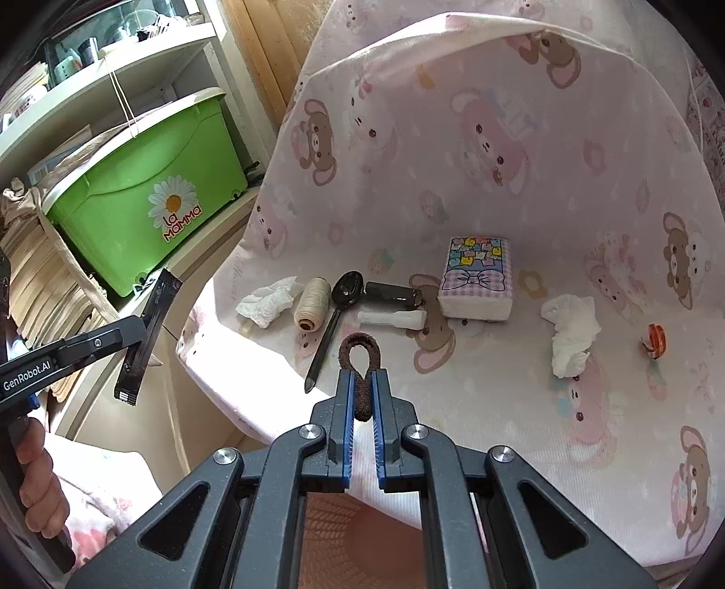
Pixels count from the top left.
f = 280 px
> How far is the tissue pack located at 478,279 from where the picture was taken?
The camera is separated from the tissue pack located at 478,279 by 0.183 meters.
> Who's farther from the camera here, the spot at 421,487 or the crumpled tissue located at 270,301?
In terms of distance to the camera, between the spot at 421,487 and the crumpled tissue located at 270,301 the larger belongs to the crumpled tissue located at 270,301.
> What's the distance from my viewpoint to the spot at 204,330?
In this image, the depth of the spot at 204,330 is roughly 0.284 meters.
